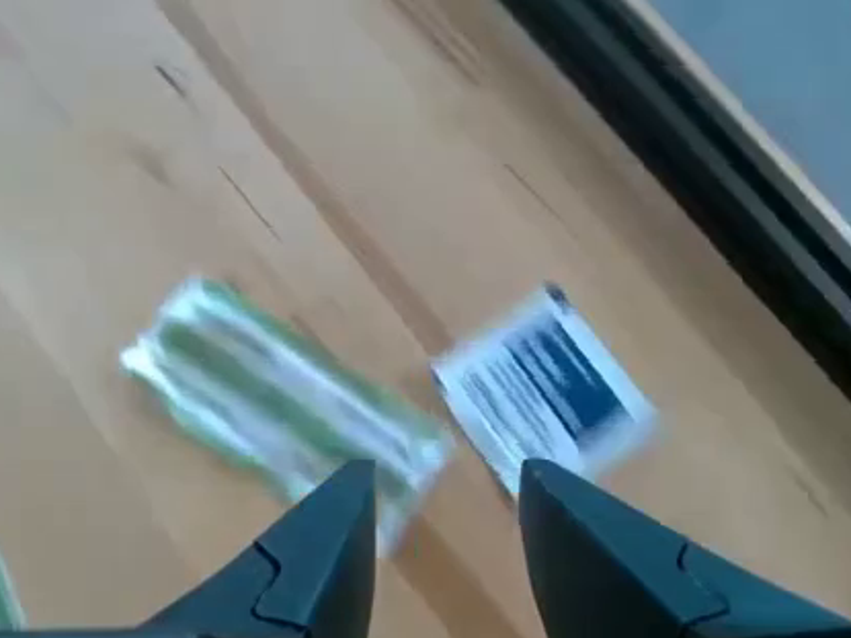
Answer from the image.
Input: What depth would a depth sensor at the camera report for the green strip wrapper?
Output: 18.7 cm
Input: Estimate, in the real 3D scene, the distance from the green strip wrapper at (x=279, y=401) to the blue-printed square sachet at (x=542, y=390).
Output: 7.5 cm
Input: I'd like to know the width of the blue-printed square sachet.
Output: 5.0 cm
